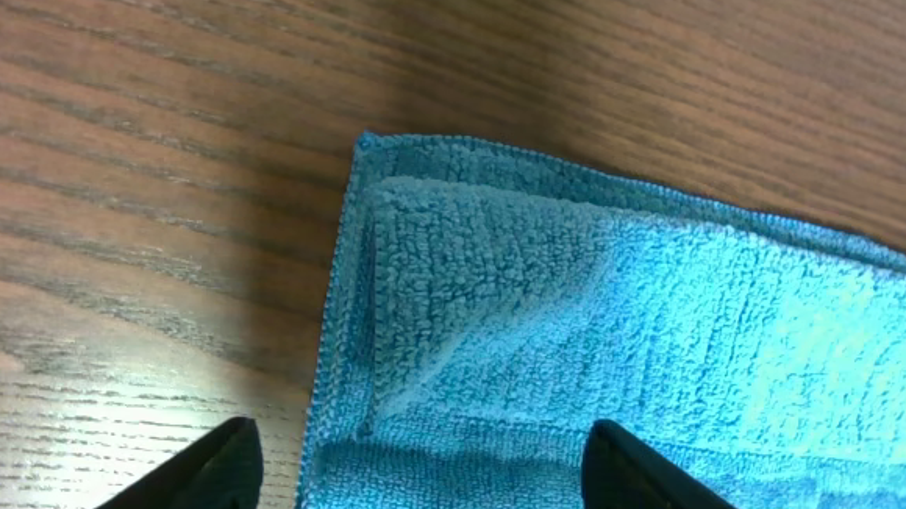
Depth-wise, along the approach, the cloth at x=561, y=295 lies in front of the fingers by 42 mm.
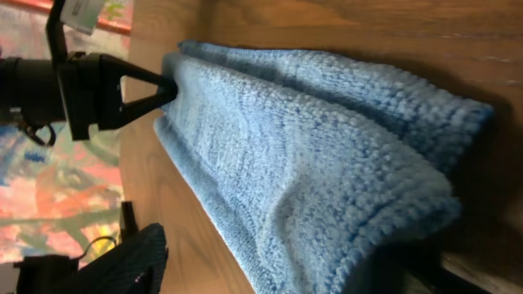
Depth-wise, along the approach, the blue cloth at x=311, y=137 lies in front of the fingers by 16 mm.
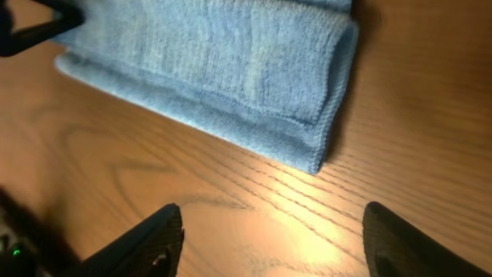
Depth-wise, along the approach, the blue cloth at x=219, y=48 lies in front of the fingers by 125 mm.
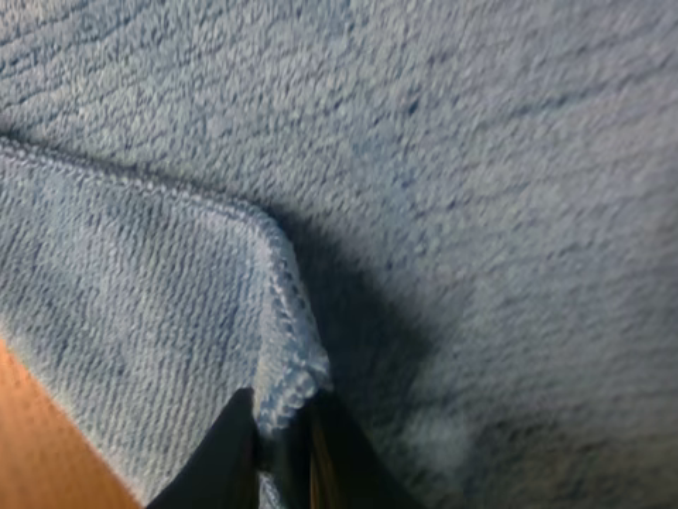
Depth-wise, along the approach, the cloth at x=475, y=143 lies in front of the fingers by 19 mm.
